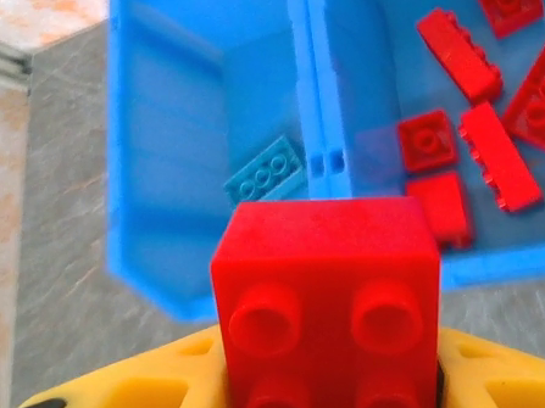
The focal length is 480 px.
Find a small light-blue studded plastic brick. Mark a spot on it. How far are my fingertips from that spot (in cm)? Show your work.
Where the fingertips would meet: pixel (340, 348), depth ≈ 9.3 cm
Small light-blue studded plastic brick: pixel (273, 173), depth ≈ 34.9 cm
Forward = object depth − fingertip depth = 34.9 − 9.3 = 25.6 cm
Right of the fingertips ≈ -4.8 cm
Down from the fingertips ≈ -3.2 cm
Distance = √(forward² + right² + down²) = √(25.6² + (-4.8)² + (-3.2)²) = 26.2 cm
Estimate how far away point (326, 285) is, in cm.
6.6
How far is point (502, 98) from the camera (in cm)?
30.4
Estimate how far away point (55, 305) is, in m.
0.462
